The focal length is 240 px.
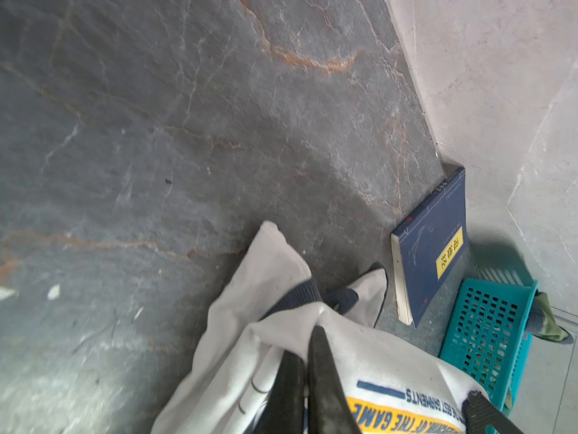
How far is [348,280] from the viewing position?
0.230 m

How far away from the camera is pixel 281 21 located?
13.9 centimetres

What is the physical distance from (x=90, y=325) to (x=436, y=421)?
0.599ft

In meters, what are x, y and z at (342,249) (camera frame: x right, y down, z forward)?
(0.049, 0.027, 0.215)

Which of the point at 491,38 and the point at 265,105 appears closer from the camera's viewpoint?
the point at 265,105

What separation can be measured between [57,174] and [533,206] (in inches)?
19.19

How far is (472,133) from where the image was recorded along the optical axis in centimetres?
27.6

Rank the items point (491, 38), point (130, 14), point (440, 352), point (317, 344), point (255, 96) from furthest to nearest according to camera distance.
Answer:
point (440, 352) > point (491, 38) > point (255, 96) > point (130, 14) > point (317, 344)

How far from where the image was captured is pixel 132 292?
12.6 centimetres

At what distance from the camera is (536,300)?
0.368 metres

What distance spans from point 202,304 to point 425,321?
1.204 feet

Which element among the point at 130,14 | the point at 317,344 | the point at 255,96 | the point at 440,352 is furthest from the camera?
the point at 440,352

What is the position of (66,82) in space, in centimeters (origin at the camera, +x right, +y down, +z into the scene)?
(-8.3, -4.8, 9.7)

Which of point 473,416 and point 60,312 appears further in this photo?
point 473,416

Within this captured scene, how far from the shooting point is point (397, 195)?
253mm

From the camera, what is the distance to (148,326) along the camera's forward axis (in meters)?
0.134

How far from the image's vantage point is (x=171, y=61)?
4.48 inches

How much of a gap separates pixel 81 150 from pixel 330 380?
121 millimetres

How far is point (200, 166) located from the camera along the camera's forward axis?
13.1cm

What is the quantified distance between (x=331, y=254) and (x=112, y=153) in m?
0.159

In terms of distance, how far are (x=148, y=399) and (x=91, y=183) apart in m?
0.111

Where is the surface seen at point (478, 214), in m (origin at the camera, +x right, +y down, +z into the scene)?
(0.335, -0.004, 0.401)
